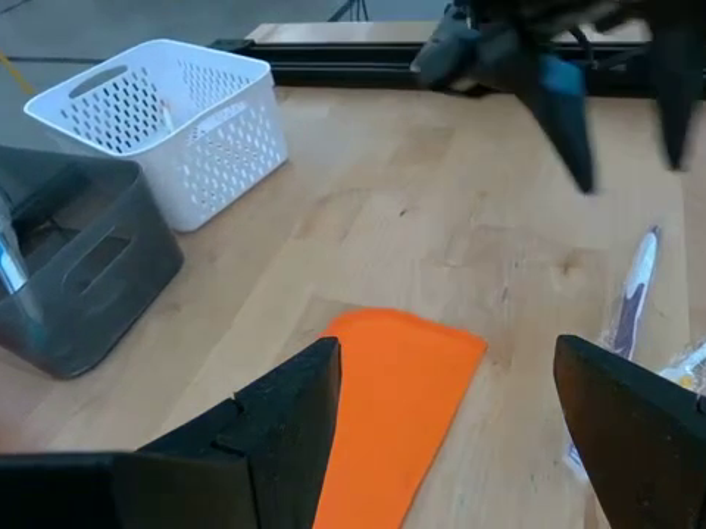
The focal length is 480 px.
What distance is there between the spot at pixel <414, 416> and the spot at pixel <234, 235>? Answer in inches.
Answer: Estimated: 8.6 in.
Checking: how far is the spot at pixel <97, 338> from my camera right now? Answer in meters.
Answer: Roughly 0.325 m from the viewpoint.
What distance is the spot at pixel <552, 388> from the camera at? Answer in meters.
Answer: 0.248 m from the camera.
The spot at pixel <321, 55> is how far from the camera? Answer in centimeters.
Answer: 57.5 cm, roughly.
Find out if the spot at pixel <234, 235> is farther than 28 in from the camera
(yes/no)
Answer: no
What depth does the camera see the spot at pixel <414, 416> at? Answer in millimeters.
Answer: 255 mm or so.
